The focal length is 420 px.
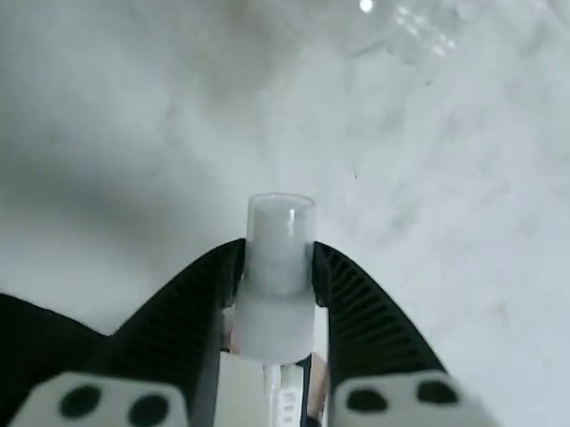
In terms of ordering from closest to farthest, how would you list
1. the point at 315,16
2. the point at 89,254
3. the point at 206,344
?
the point at 206,344, the point at 315,16, the point at 89,254

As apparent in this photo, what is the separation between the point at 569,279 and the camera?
19.9cm

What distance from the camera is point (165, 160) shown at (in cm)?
18.1

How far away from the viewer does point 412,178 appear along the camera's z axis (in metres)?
0.18

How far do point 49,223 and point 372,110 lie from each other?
6.08 inches

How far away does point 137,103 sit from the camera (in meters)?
0.17

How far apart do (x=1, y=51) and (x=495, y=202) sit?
208 mm

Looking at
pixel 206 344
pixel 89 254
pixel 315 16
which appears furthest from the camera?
pixel 89 254

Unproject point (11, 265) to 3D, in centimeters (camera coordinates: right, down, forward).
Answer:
(-13.5, 2.6, 21.3)

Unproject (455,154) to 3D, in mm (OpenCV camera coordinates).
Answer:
(70, -24, 172)

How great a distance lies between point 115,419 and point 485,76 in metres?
0.16

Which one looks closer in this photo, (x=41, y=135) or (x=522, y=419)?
(x=41, y=135)

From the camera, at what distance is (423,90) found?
16.0cm

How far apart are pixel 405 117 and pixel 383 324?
0.313 ft

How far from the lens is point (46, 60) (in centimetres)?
16.4

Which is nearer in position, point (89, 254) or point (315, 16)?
point (315, 16)

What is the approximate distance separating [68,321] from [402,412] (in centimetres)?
19.9

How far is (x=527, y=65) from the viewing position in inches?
6.05

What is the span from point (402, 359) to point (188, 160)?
0.411ft

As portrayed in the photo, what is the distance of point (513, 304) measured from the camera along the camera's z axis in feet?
0.69

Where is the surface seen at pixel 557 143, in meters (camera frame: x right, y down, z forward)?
(0.108, -0.028, 0.167)

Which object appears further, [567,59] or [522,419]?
[522,419]

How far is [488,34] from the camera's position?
15.0cm
